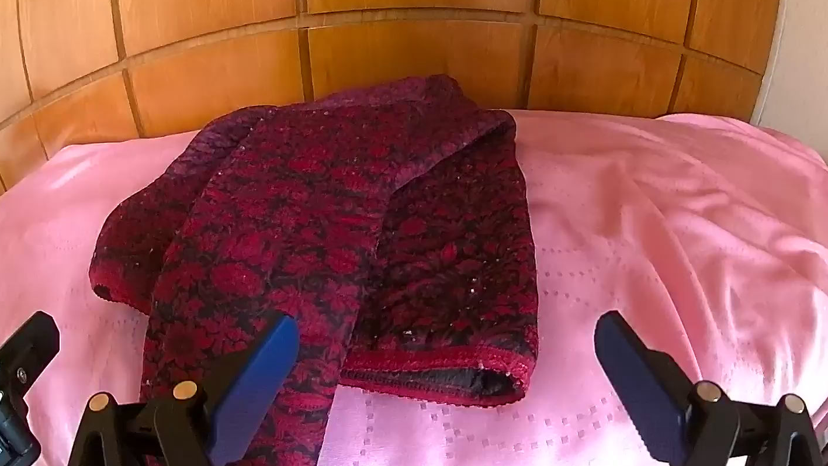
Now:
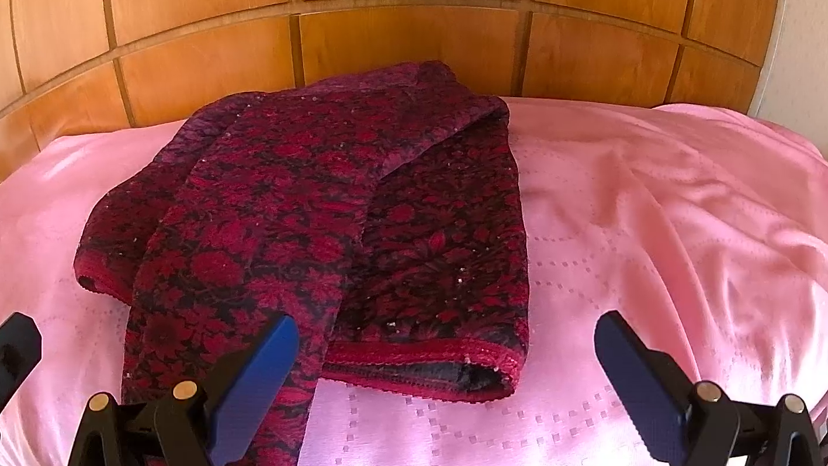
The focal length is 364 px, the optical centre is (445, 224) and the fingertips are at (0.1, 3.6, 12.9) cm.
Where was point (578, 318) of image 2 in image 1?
[585, 326]
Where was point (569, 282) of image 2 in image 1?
[576, 292]
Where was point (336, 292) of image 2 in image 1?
[353, 302]
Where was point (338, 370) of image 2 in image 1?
[356, 377]
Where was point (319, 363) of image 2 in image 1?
[337, 370]
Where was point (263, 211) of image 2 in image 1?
[281, 224]
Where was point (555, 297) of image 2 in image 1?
[563, 306]
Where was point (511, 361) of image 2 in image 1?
[522, 366]
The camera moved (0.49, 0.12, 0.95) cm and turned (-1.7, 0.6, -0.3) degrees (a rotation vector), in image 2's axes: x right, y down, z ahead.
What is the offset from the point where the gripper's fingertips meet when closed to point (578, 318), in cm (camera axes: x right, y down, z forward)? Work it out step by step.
Match in image 1: (585, 326)
Lens distortion: small
Without the rotation = (585, 326) rotated by (1.7, -0.6, 0.3) degrees = (579, 315)
Shift in y = 315 - 318 = -3 px, too small to triangulate
Depth by eye ≈ 22.3 cm
Right of the camera ≈ 8.8 cm
Down from the camera ≈ 6.2 cm
Offset = (right, down, depth) - fingertips = (8.8, 6.2, 22.3) - (0.1, 3.6, 12.9) = (8.7, 2.6, 9.4) cm
Would the fingertips close on that exact spot? no
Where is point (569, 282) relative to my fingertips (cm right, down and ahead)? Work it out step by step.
Match in image 1: (576, 292)
Lens distortion: small
Without the rotation = (576, 292) rotated by (1.7, -0.6, 0.3) degrees = (571, 281)
Shift in x = 571 - 569 = 2 px, too small to triangulate
Depth by eye ≈ 24.6 cm
Right of the camera ≈ 8.8 cm
Down from the camera ≈ 4.1 cm
Offset = (right, down, depth) - fingertips = (8.8, 4.1, 24.6) - (0.1, 3.6, 12.9) = (8.7, 0.5, 11.7) cm
Would the fingertips close on that exact spot? no
